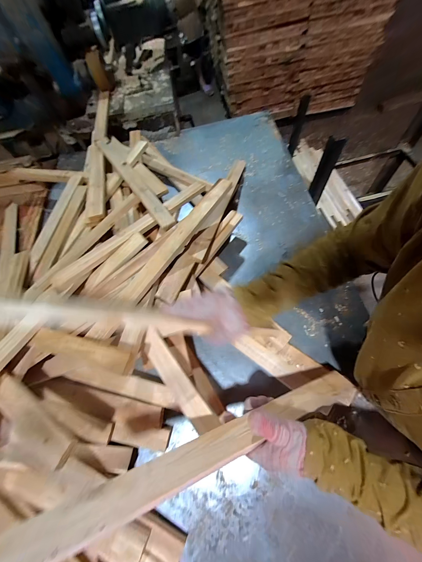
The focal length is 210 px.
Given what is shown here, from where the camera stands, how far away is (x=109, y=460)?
1.309 feet

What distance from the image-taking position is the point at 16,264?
548 millimetres

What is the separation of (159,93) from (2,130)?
1262 millimetres

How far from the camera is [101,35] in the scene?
967 millimetres

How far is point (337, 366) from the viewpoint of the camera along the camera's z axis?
0.466 metres

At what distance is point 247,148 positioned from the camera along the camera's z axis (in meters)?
0.801

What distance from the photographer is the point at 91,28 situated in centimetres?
99.2

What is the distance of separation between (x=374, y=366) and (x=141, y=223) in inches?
21.88

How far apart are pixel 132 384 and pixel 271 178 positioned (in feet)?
2.439

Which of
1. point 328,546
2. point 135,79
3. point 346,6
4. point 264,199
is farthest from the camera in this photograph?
point 346,6

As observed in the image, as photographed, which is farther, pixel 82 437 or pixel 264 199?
pixel 264 199

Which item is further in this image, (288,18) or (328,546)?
(288,18)

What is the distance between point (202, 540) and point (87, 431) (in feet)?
0.948

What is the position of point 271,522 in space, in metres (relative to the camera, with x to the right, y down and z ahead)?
(0.110, 0.436, 0.379)

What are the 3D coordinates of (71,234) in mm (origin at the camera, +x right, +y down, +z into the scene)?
(-405, -136, 611)

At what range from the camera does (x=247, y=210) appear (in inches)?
26.63

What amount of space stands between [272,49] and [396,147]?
1.044m

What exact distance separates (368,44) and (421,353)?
2176 mm

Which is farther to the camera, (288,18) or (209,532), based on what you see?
(288,18)

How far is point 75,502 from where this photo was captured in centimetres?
21.8

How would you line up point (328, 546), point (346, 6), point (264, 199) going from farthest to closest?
1. point (346, 6)
2. point (264, 199)
3. point (328, 546)

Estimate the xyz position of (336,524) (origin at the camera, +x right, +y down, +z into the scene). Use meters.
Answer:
(0.226, 0.438, 0.378)

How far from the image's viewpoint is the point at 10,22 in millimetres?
613
